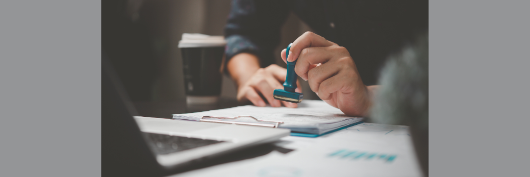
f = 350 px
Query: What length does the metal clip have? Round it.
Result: approximately 4 inches
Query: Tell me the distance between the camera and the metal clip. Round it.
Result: approximately 19 inches
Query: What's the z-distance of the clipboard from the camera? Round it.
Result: approximately 18 inches
